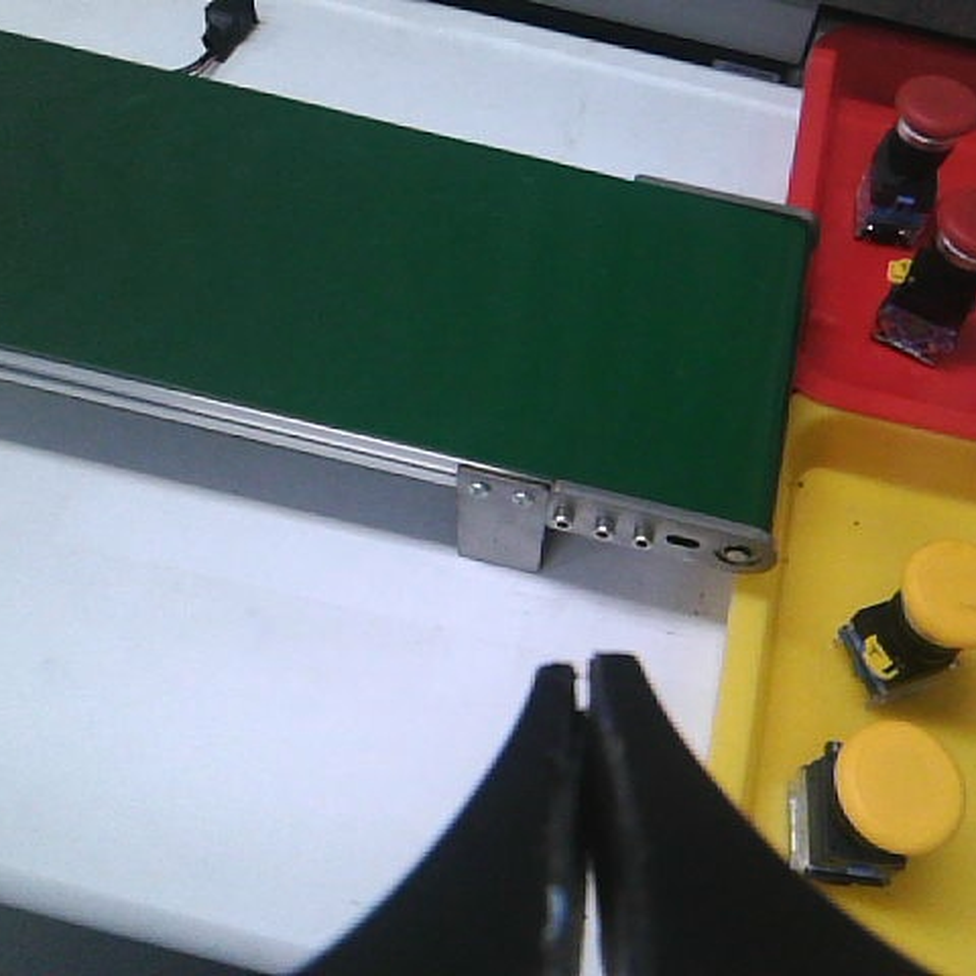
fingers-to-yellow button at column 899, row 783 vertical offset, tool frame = 11.8 cm down
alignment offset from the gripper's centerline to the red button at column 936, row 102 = 15.3 cm to the right / 6.4 cm up
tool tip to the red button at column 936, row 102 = 41.6 cm
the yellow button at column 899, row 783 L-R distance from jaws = 8.9 cm to the right
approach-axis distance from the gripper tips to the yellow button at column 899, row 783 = 14.4 cm
